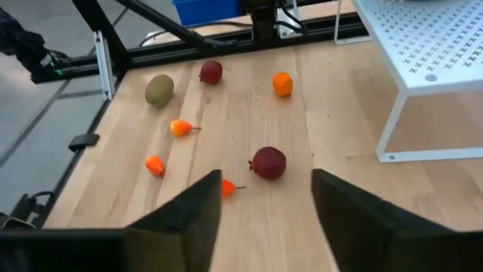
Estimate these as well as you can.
1. Would a ruler show the fruit at (269, 162) as wider than 0.1 meters? Write 1 for yes and 0 for no.
0
2. will need to grip the kiwi at (160, 88), how wide is it
approx. 0.052 meters
3. i wonder if the small orange ball at (282, 79) is wider than 0.06 meters
Write 1 for yes and 0 for no.
0
